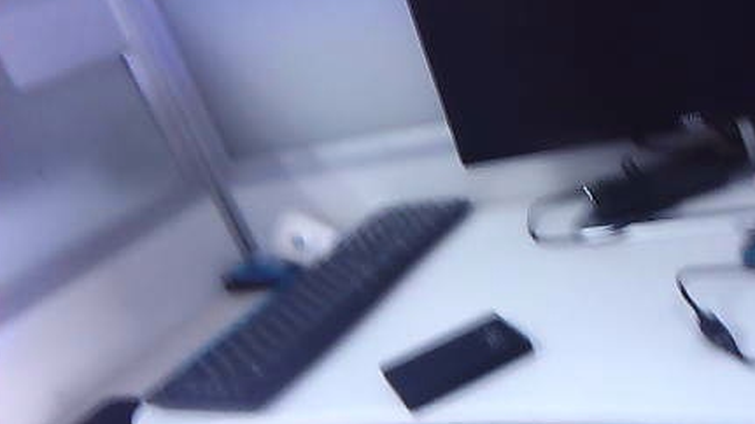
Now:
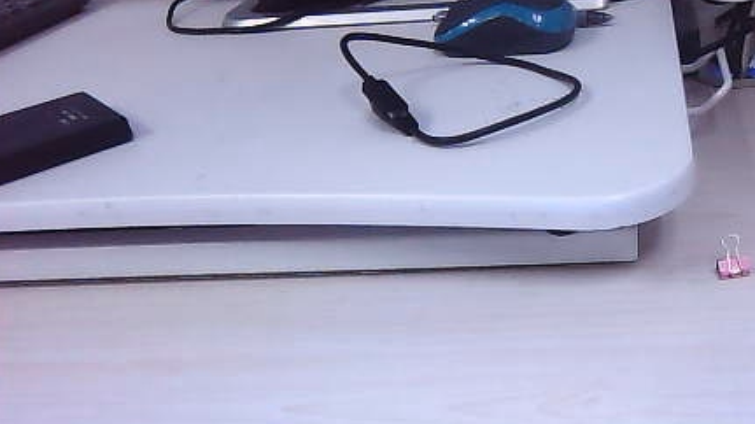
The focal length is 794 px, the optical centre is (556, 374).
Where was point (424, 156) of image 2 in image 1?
[746, 376]
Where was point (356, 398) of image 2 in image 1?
out of view
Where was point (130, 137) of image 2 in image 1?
[531, 349]
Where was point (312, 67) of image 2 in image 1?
[646, 278]
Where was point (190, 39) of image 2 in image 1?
[549, 248]
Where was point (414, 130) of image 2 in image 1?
[735, 351]
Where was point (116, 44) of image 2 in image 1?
[496, 255]
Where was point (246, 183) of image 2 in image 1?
[620, 398]
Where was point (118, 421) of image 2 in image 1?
out of view
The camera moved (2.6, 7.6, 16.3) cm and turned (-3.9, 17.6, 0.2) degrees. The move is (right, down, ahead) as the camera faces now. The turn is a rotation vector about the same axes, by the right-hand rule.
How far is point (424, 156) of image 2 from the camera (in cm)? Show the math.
Same point in image 1: (746, 376)
Lens distortion: small
With the camera's turn undone = (746, 376) rotated by (3.9, -17.6, -0.2) degrees = (498, 322)
Disparity in y = 322 - 156 = 166 px
Pixels from centre = 322 - 374 = -52 px
Depth = (focal length * move down - pixels from centre * move ahead) / disparity = (794 * 7.6 - (-52) * 16.3) / 166 = (6034.4 - (-847.6)) / 166 = 6882 / 166 = 41.5 cm
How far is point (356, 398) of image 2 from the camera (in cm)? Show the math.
Same point in image 1: out of view, so can't triangulate
Estimated depth ~ 35.7 cm
